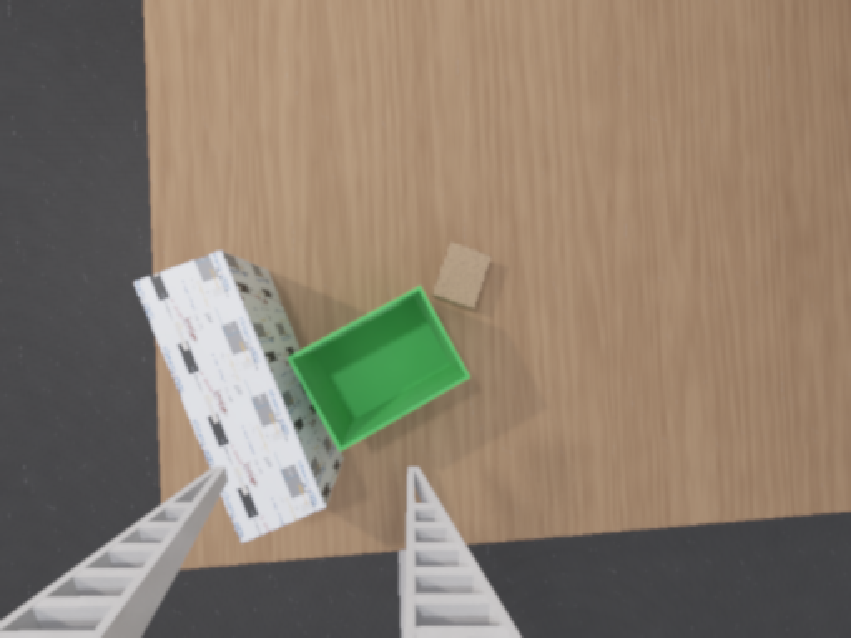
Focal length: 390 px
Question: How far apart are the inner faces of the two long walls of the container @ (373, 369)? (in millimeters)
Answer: 75

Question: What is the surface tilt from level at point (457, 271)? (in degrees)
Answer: 0

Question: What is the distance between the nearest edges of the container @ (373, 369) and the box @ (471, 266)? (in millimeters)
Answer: 13

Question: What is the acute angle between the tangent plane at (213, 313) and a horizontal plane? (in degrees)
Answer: 0

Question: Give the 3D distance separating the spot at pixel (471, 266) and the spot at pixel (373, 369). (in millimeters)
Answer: 133

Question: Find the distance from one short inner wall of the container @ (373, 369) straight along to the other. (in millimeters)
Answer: 107

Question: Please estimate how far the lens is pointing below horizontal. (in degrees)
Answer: 85

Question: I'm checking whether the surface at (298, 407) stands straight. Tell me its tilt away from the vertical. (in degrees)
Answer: 0

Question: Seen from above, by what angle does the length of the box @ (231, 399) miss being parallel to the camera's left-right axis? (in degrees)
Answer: 68

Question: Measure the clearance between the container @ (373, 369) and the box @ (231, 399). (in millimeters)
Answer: 8

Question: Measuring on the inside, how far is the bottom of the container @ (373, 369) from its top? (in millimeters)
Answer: 78

